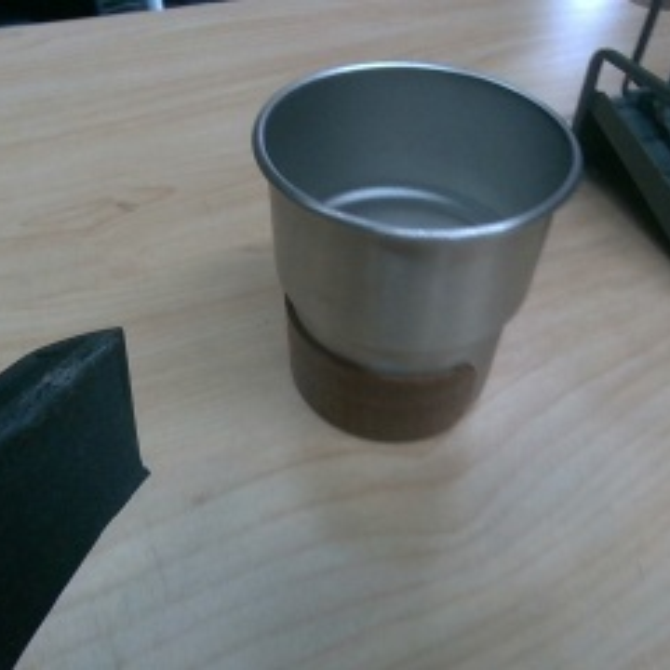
**Question:** Actual length of the round steel cup, please. (Unit: centimeters)
**Answer:** 10.5

**Question:** The round steel cup: how wide, in centimeters?
**Answer:** 6.7

**Question:** Quick one: depth of the round steel cup, in centimeters?
**Answer:** 12.1

